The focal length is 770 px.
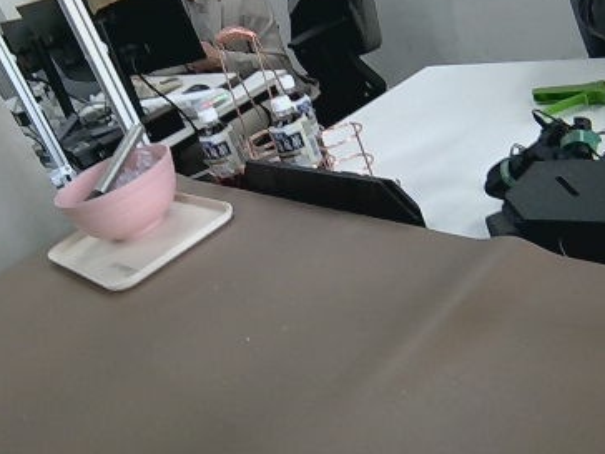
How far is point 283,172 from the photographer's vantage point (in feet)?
3.608

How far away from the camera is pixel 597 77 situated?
133.4cm

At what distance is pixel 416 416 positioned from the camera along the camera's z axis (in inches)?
24.03

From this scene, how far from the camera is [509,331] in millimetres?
658

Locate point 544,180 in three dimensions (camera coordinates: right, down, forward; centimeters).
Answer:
(25.6, -4.9, 82.1)

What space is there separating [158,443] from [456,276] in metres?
0.325

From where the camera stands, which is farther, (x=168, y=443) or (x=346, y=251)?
(x=346, y=251)

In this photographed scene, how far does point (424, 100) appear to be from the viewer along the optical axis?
1.577 meters

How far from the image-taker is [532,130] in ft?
4.080

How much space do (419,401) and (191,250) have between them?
1.745 ft

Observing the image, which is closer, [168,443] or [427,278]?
[168,443]

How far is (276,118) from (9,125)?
3.268 ft

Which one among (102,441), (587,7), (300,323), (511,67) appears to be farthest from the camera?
(511,67)

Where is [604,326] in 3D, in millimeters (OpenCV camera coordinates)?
(239, 79, 618)

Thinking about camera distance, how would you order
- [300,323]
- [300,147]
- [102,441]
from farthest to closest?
[300,147], [300,323], [102,441]

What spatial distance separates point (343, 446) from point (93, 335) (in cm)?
45.2

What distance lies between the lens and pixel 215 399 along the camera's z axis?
73.2 centimetres

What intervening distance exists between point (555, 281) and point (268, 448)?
29.2 cm

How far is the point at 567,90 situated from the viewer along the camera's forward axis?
1.289 m

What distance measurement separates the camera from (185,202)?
1.240 metres

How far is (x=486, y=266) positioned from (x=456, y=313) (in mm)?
68

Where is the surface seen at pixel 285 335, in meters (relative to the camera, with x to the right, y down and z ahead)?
(-0.018, 0.110, 0.788)

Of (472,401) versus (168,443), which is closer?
(472,401)
